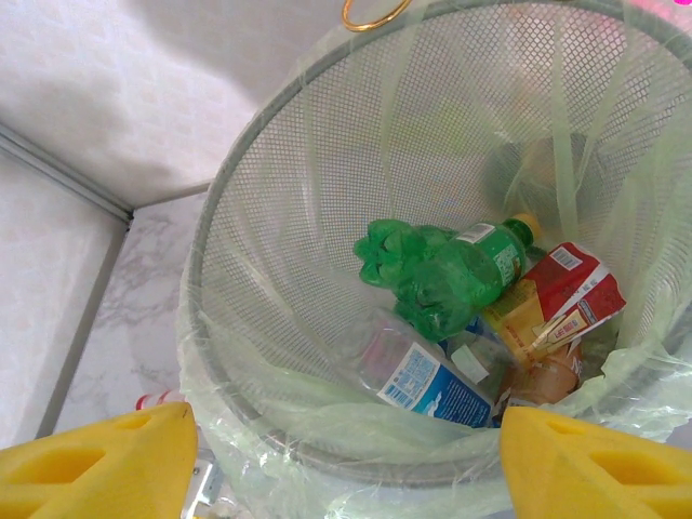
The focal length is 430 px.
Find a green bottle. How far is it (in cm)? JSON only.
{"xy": [452, 285], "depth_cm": 31.7}
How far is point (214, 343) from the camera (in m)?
0.215
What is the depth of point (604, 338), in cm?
36.6
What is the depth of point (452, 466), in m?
0.141
